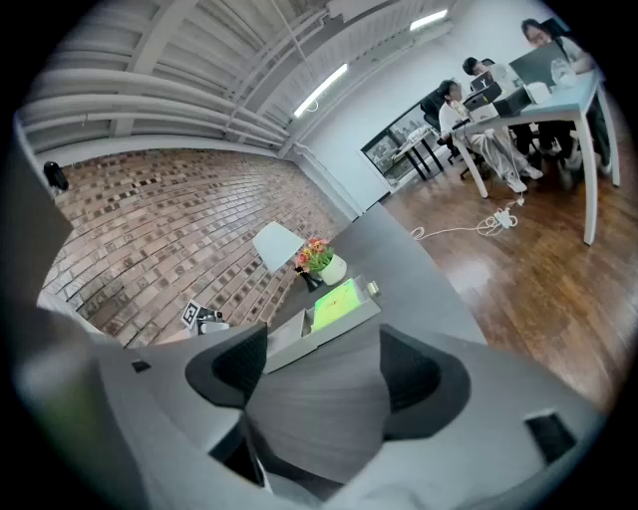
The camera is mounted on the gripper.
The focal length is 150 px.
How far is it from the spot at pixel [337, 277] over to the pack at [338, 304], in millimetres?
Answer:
228 millimetres
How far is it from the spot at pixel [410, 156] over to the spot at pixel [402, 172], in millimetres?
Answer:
794 millimetres
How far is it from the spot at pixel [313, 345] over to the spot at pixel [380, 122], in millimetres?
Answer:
4143 millimetres
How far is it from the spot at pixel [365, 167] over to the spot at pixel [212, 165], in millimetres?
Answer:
3124 millimetres
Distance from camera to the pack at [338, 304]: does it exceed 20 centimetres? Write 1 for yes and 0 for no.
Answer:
1
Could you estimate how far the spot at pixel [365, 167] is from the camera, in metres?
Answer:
3.167 metres
